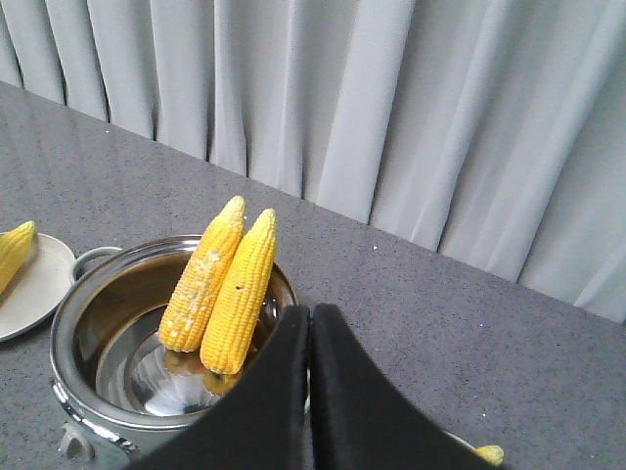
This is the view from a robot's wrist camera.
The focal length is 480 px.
Can u tell how long the yellow corn cob at (190, 307) is

About 17.6 centimetres.

How broad is the yellow corn cob at (190, 307)?

About 4.4 centimetres.

In this picture, how far from the camera is the yellow corn cob at (190, 307)?

About 51.9 centimetres.

How far from the camera would you say the bright yellow husked cob at (16, 242) is?

About 66.2 centimetres.

Not the pixel distance, the real one: how far is the yellow corn cob at (190, 307) from the bright yellow husked cob at (16, 242)?

About 31.5 centimetres.

